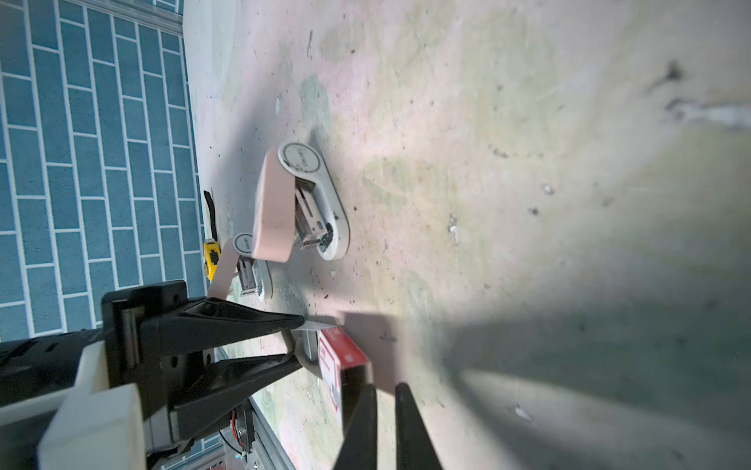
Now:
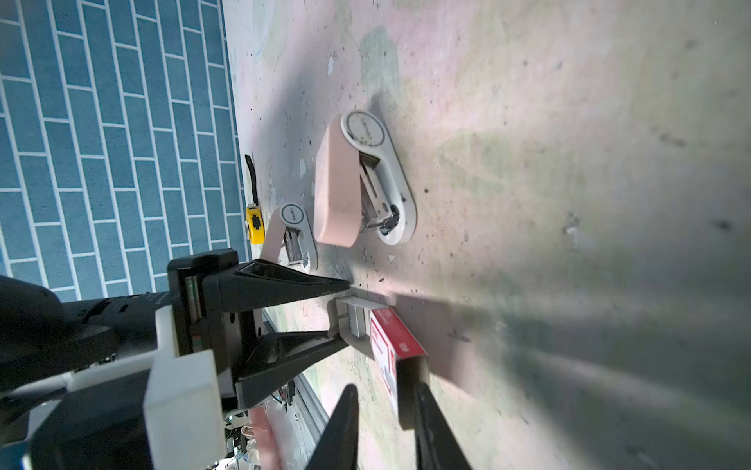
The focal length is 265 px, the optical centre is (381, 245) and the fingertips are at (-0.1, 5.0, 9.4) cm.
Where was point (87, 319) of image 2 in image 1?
[7, 360]
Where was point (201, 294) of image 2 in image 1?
[139, 332]
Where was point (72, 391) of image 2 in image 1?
out of view
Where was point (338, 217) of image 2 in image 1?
[271, 234]
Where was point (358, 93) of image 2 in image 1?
[300, 128]
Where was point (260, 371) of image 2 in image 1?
[201, 397]
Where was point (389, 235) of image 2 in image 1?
[326, 251]
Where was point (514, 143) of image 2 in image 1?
[411, 163]
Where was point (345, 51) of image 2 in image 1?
[288, 93]
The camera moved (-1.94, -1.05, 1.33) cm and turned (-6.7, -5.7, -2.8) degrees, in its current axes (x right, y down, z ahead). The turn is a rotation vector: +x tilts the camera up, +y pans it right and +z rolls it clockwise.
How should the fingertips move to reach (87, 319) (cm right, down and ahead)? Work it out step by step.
In image 1: (7, 360)
Lens distortion: small, but non-square pixels can throw off triangulation
Depth by eye ≈ 14.3 cm
Right of the camera ≈ -15.9 cm
Down from the camera ≈ 3.7 cm
From the fingertips = (right, down, depth) - fingertips = (-15.9, 3.7, 14.3) - (-0.1, 5.0, 9.4) = (-15.8, -1.3, 4.9) cm
Is that point where the fingertips would close? no
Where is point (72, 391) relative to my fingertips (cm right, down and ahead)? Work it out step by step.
In image 1: out of view, so can't triangulate
Depth by eye ≈ 7.7 cm
Right of the camera ≈ -9.0 cm
Down from the camera ≈ 4.0 cm
From the fingertips = (right, down, depth) - fingertips = (-9.0, 4.0, 7.7) - (-0.1, 5.0, 9.4) = (-8.9, -1.0, -1.7) cm
Is that point where the fingertips would close? no
